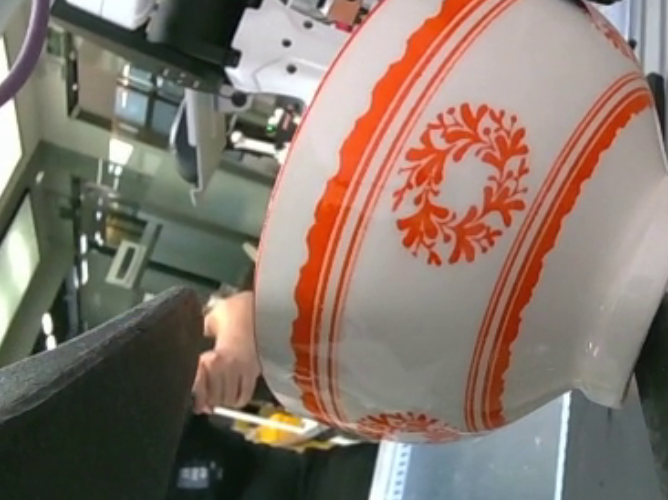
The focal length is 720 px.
1. Suppose a robot must pull the red-orange floral bowl located at x=480, y=227, not push it, so it lines up with the image centre. Which side of the red-orange floral bowl located at x=480, y=227 should the gripper hold, left or right?
A) right
B) left
B
2. For the part of the red-orange floral bowl located at x=480, y=227 to be deleted by the crop, which half of the frame should be trimmed off, right or left?
A) left
B) right
B
